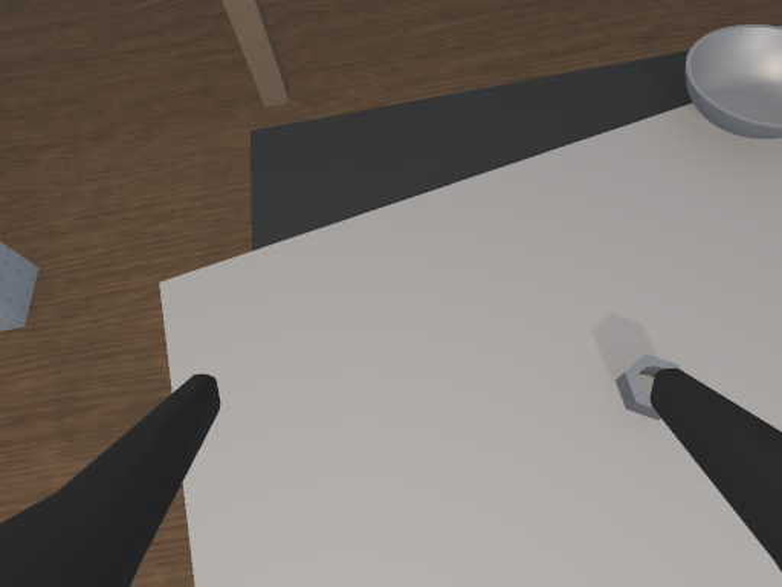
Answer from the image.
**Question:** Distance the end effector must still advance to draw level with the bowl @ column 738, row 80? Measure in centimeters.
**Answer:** About 25.2 cm.

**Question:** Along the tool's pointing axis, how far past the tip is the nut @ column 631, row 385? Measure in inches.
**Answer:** About 3.5 in.

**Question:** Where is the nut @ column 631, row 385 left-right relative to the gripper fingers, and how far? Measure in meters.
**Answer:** Right 0.104 m.

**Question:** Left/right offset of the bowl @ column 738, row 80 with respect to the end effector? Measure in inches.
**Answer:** Right 9.0 in.

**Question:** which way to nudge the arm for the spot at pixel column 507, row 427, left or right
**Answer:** Right.

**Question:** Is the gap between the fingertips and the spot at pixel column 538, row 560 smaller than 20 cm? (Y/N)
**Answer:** Y.

